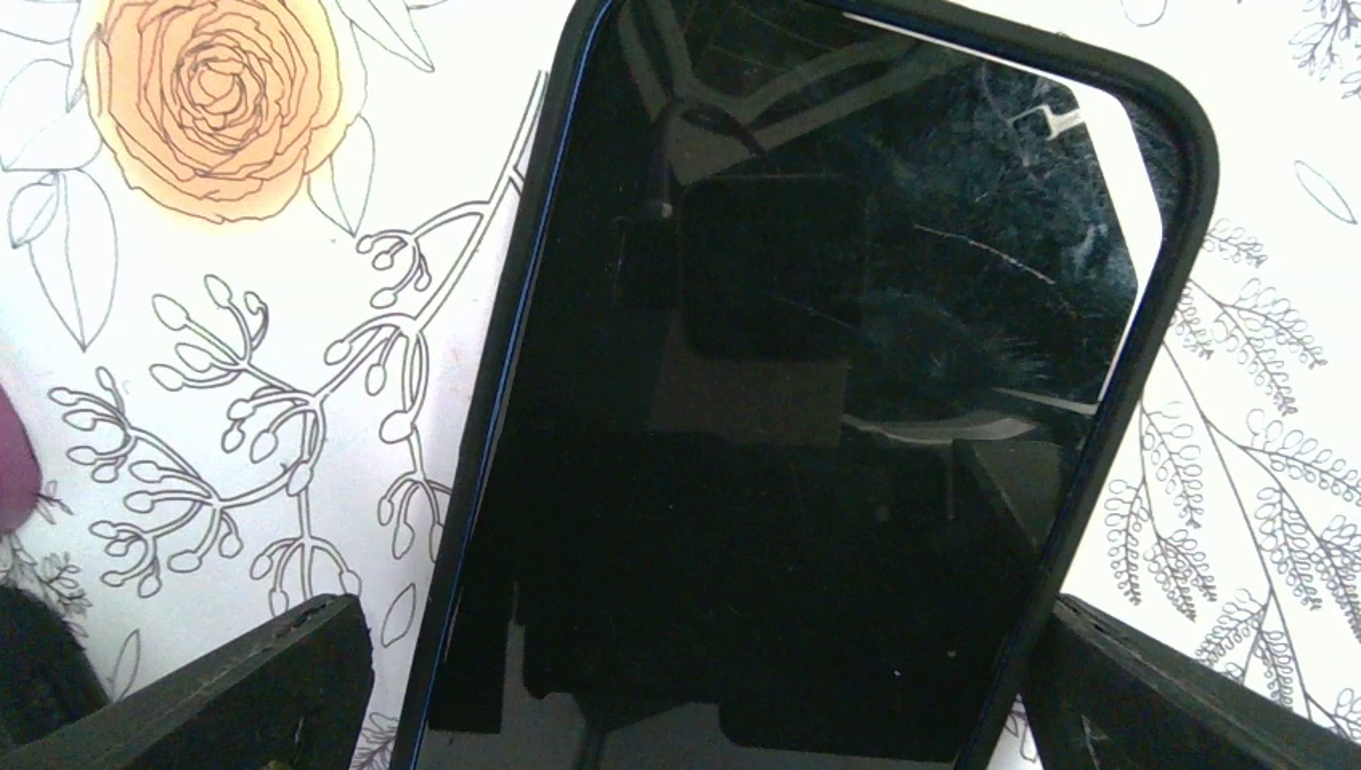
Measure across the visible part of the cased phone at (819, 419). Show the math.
True size ~ 8.5 cm
Edges: (489, 343), (1100, 484)
Size in the image = sqrt((1100 - 489)**2 + (484 - 343)**2) = 627 px
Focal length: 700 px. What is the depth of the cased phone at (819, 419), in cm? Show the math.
Distance from the camera = focal length * true size / size in the image = 700 * 8.5 / 627 = 9.5 cm
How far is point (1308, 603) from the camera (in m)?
0.094
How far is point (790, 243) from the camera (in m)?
0.089
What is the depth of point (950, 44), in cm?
8.5
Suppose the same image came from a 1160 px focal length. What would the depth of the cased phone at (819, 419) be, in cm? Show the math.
Distance from the camera = focal length * true size / size in the image = 1160 * 8.5 / 627 = 15.7 cm
